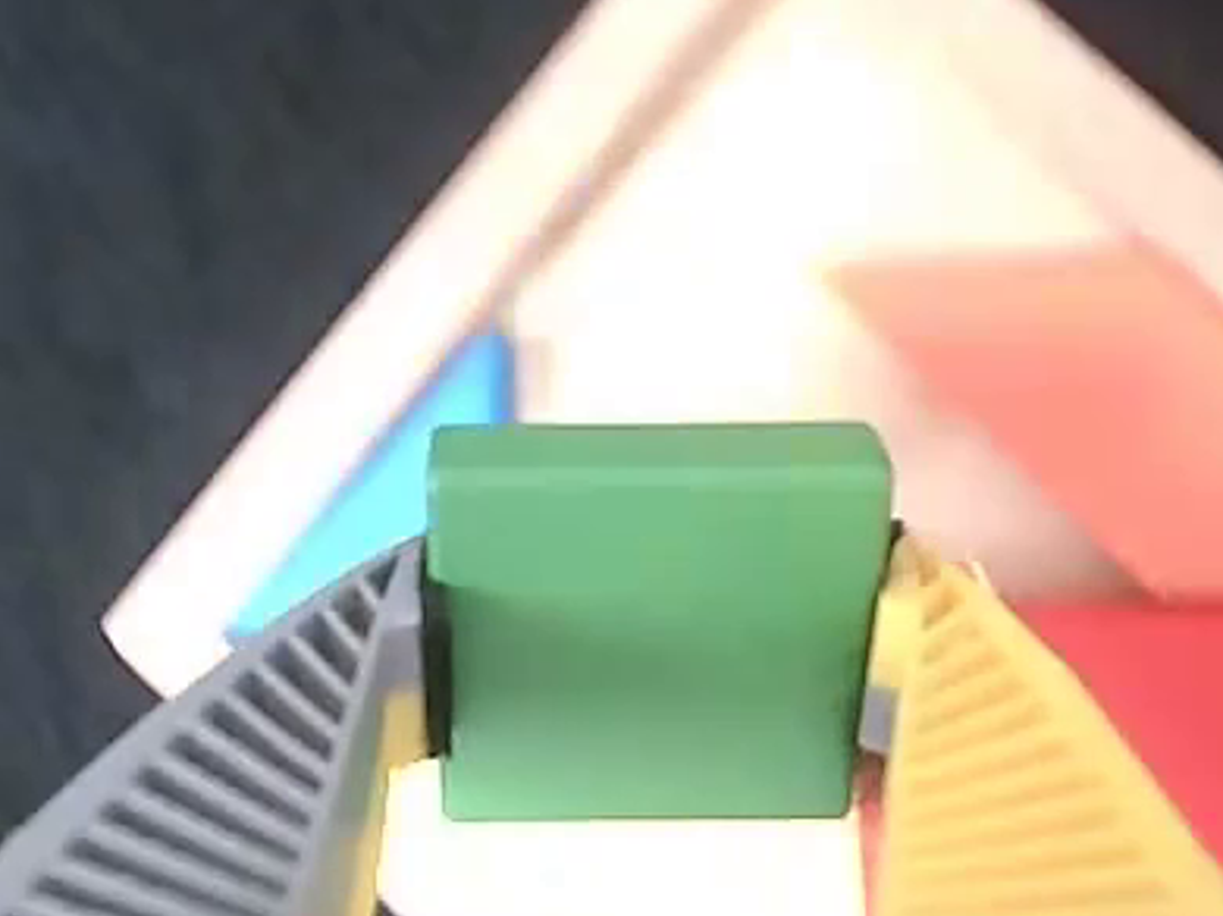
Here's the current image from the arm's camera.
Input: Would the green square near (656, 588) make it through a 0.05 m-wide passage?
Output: yep
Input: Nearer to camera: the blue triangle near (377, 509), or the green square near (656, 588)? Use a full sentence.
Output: Checking the blue triangle near (377, 509) against the green square near (656, 588), the one with less depth is the green square.
